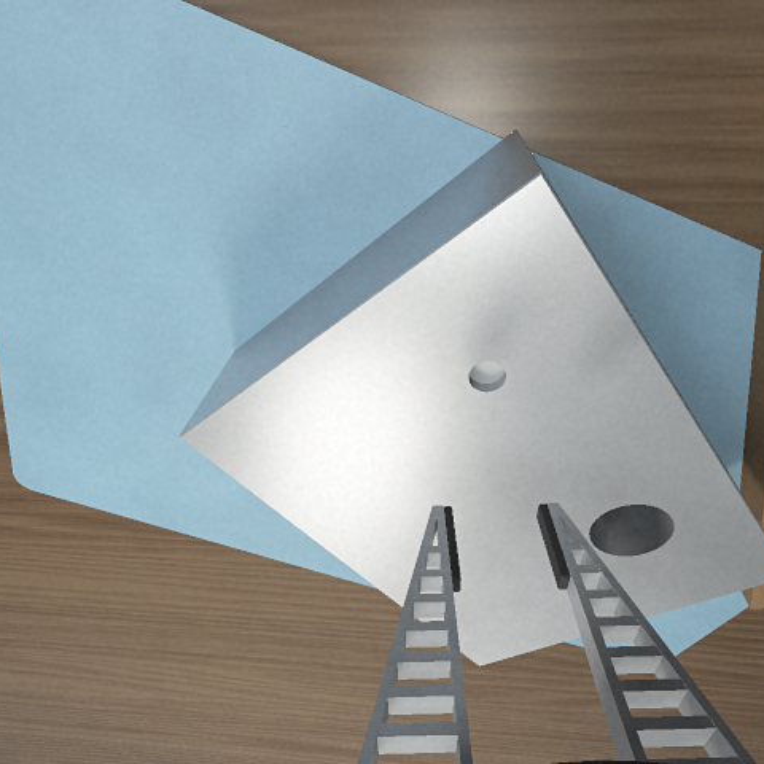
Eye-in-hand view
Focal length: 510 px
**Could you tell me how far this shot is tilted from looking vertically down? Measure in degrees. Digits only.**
36

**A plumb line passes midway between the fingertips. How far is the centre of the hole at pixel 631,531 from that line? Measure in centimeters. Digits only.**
7

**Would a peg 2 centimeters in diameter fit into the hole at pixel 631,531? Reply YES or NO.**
YES

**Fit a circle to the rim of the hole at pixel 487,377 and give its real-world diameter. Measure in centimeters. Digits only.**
1

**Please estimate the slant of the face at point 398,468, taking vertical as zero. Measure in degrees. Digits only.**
90

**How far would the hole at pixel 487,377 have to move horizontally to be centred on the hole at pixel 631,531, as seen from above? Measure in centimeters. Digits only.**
9

